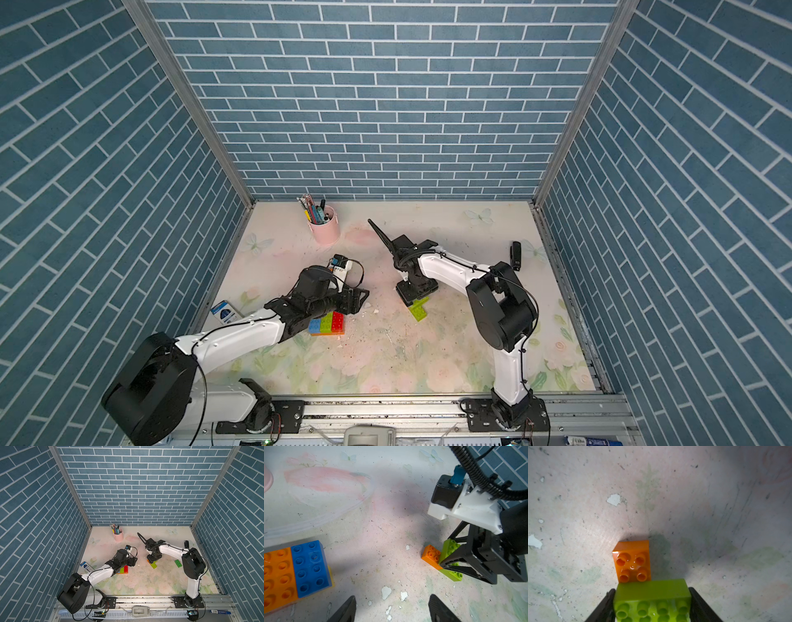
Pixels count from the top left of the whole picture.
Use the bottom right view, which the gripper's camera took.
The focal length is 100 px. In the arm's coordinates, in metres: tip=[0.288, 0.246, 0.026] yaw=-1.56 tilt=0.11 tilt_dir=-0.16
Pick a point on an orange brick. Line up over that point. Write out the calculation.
Orange brick: at (632, 564)
Where the gripper would land: (650, 591)
Offset right in the picture ~ -0.015 m
Offset up in the picture ~ 0.031 m
Picture right, in the arm's axes = (cos(yaw), sin(yaw)) = (cos(-1.56), sin(-1.56)) = (0.011, -1.000)
Picture up, in the arm's axes = (-sin(yaw), cos(yaw)) = (1.000, 0.011)
Move = offset right * picture right + offset up * picture up = -0.015 * (0.011, -1.000) + 0.031 * (1.000, 0.011) = (0.031, 0.015) m
New position = tip + move = (0.288, 0.246) + (0.031, 0.015) = (0.319, 0.261) m
Distance to move = sqrt(0.031**2 + 0.015**2) = 0.034 m
Lined up before the move (within 0.02 m)? 0.034 >= 0.02, so no
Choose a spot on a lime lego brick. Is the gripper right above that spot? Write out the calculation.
Lime lego brick: at (652, 597)
Where the gripper would land: (650, 591)
Offset right in the picture ~ 0.001 m
Offset up in the picture ~ 0.015 m, ignoring height (the point only appears below the landing spot because of the viewpoint)
Picture right, in the arm's axes = (cos(yaw), sin(yaw)) = (cos(-1.56), sin(-1.56)) = (0.011, -1.000)
Picture up, in the arm's axes = (-sin(yaw), cos(yaw)) = (1.000, 0.011)
Move = offset right * picture right + offset up * picture up = 0.001 * (0.011, -1.000) + 0.015 * (1.000, 0.011) = (0.015, -0.001) m
New position = tip + move = (0.288, 0.246) + (0.015, -0.001) = (0.303, 0.245) m
Distance to move = sqrt(0.015**2 + (-0.001)**2) = 0.015 m
Lined up (within 0.02 m)? 0.015 < 0.02, so yes
